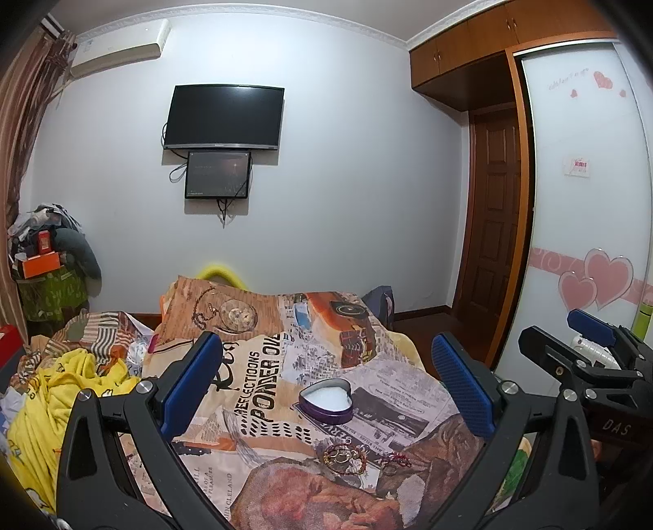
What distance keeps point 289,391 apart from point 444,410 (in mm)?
303

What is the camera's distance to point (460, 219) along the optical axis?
6.898ft

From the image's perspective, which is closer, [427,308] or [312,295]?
[312,295]

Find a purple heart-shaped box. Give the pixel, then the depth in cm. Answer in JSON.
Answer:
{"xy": [325, 400], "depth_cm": 40.5}

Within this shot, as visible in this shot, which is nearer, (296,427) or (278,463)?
(278,463)

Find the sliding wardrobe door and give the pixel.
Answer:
(584, 204)

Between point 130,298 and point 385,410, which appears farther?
point 130,298

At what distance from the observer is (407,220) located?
1.913 metres

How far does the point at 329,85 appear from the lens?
4.771 ft

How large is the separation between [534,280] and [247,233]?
1.677 metres

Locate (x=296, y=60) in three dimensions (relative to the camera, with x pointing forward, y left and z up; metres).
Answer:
(1.324, 0.216, 1.422)

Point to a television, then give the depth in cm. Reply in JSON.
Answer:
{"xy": [225, 118], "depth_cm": 123.3}

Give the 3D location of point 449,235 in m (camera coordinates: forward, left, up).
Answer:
(2.125, -1.132, 0.258)

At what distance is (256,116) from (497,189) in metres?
1.914

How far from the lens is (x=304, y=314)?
926 millimetres

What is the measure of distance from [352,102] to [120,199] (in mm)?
1714

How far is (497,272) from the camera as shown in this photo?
5.664 ft

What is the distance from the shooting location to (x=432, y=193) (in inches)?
76.60

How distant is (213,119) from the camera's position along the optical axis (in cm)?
121.0

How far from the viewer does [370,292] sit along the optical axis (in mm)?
1801

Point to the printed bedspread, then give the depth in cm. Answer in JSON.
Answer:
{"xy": [265, 367], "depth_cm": 50.2}

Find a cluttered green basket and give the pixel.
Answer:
(49, 285)
